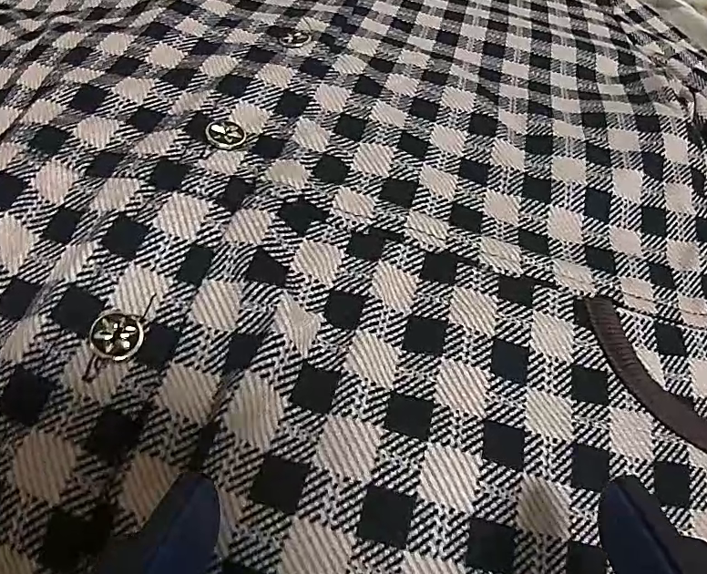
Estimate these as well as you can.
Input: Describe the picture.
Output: A black-and-beige checked garment with round metallic buttons and a curved dark trim fills the view, with two dark blue gripper tips at the bottom edge.
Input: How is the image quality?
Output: Slightly soft and grainy
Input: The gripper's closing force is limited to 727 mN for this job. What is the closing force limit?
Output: 727 mN
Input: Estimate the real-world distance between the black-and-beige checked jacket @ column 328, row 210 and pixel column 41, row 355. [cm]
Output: 10.2 cm
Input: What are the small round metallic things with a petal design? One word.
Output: Buttons
